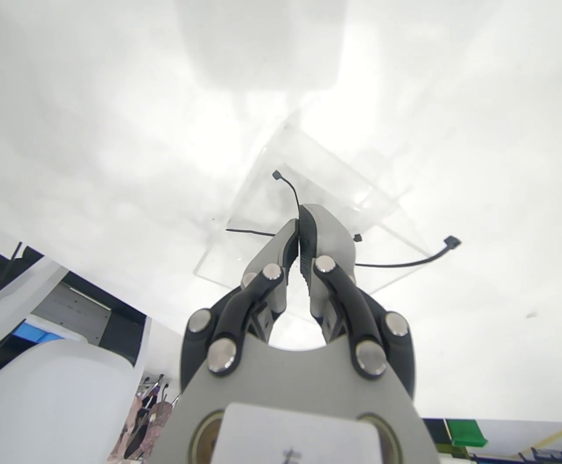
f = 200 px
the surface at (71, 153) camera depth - 12.3 centimeters
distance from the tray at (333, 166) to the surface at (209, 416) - 11.2 centimeters
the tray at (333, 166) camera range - 11.6 centimeters
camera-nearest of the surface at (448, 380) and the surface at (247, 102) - the surface at (247, 102)
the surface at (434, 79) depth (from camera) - 8.8 centimeters
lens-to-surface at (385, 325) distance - 6.6 centimeters
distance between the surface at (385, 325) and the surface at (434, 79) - 10.6 centimeters
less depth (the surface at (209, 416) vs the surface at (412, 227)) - the surface at (209, 416)
